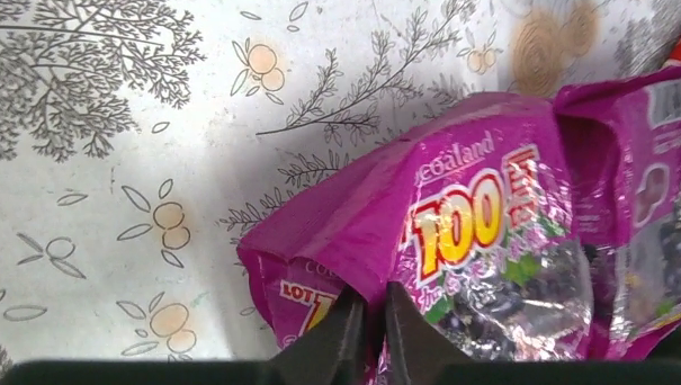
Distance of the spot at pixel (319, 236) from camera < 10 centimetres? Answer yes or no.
No.
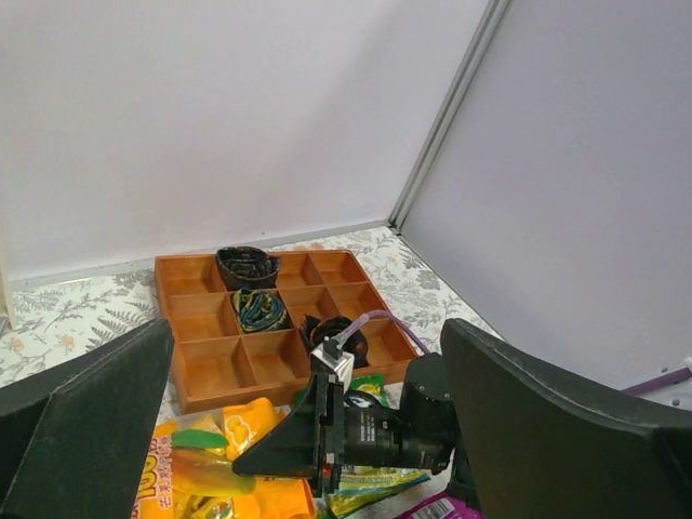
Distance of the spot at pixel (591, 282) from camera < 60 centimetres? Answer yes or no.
No.
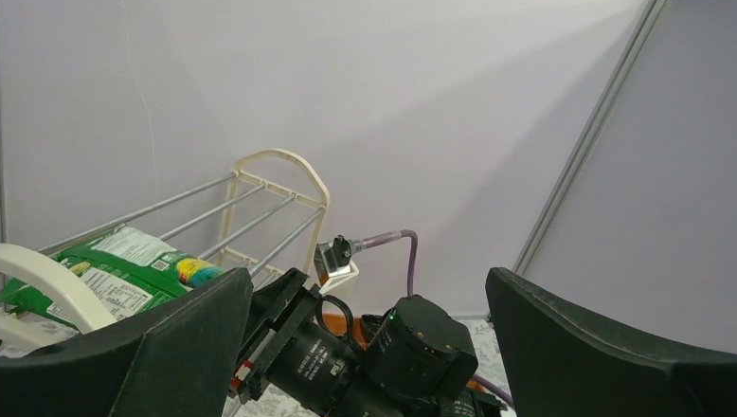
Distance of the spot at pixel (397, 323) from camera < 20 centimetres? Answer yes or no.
No.
